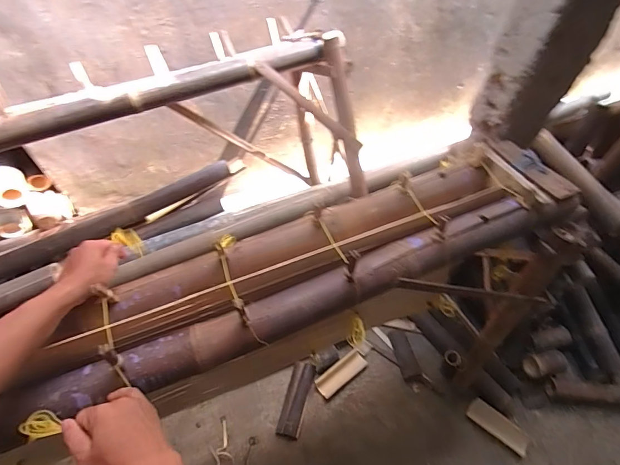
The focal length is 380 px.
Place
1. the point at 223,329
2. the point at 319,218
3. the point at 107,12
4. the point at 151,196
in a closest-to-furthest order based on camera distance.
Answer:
the point at 223,329, the point at 319,218, the point at 107,12, the point at 151,196

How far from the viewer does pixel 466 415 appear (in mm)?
1372

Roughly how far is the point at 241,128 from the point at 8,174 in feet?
2.675

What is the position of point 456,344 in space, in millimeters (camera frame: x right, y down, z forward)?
(581, 444, 1492)

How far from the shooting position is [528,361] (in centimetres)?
143.5

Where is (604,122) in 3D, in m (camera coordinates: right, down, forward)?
(1.102, -0.412, 1.411)

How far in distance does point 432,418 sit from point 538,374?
1.457 ft

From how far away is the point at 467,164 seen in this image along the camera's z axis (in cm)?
79.6

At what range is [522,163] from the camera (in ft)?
2.572

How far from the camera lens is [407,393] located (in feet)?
4.673

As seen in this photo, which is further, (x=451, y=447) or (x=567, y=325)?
(x=567, y=325)

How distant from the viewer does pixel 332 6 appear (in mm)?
1241

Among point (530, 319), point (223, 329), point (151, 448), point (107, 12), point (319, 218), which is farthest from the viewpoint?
point (530, 319)

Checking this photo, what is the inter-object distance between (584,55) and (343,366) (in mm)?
1196

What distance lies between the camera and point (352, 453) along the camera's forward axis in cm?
130.3

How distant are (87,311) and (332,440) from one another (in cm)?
104.0

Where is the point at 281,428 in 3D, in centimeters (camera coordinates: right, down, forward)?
(-10.4, 70.7, 136.1)

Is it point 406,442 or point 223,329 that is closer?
point 223,329

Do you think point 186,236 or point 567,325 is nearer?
point 186,236

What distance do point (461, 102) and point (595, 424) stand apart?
1.453 metres

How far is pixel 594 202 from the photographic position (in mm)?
1102

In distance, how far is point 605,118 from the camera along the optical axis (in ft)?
4.573

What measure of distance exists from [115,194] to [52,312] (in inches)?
42.91
